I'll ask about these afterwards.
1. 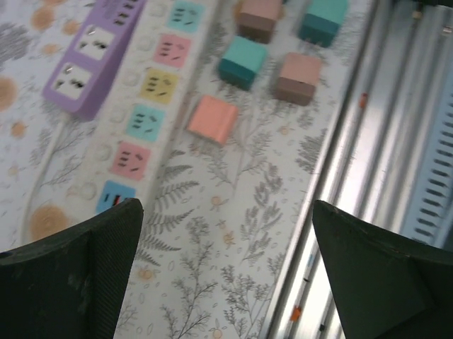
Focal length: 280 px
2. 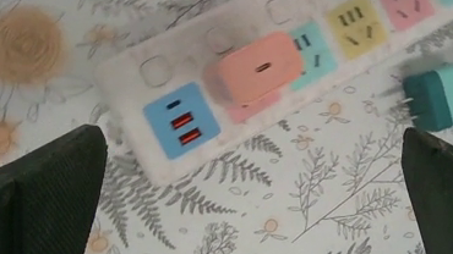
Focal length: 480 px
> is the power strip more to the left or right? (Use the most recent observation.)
right
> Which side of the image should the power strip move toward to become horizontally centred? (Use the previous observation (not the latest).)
right
